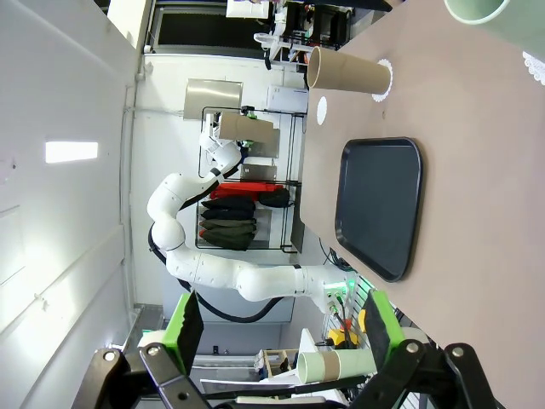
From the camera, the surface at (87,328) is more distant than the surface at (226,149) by 1.701m.
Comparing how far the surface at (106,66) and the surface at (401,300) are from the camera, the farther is the surface at (106,66).
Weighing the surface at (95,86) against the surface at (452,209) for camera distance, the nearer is the surface at (452,209).
